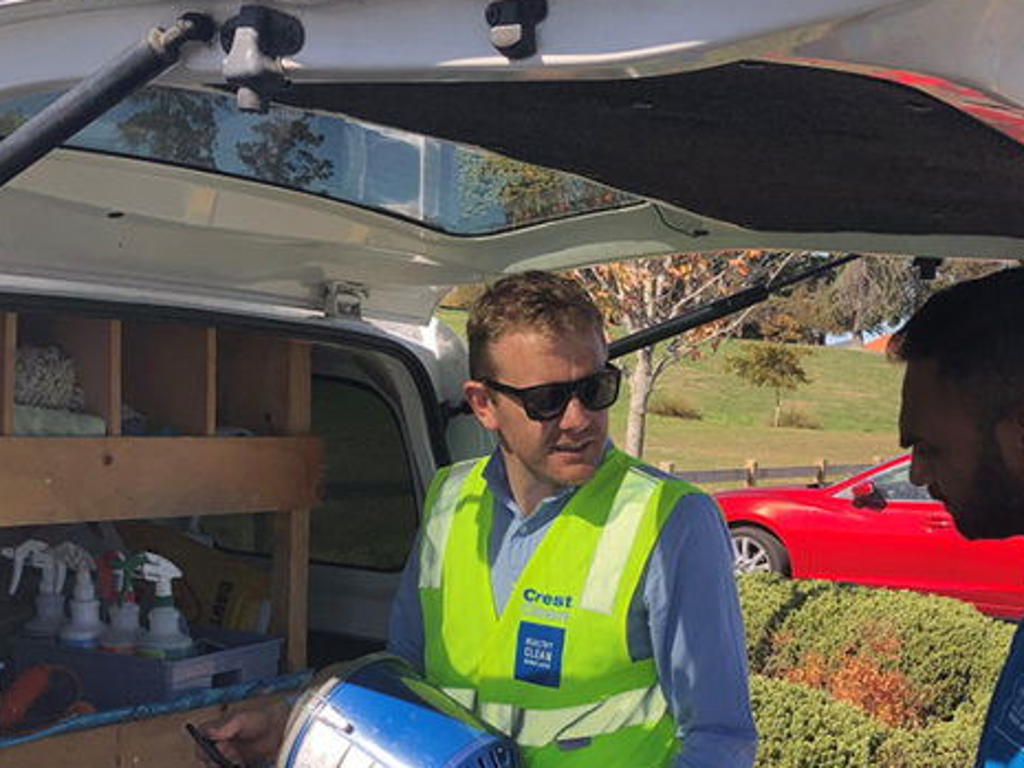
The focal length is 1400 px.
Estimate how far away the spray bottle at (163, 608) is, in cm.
316.8
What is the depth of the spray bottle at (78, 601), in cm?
316.4
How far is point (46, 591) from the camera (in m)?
3.221
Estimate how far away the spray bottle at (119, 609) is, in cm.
320.3
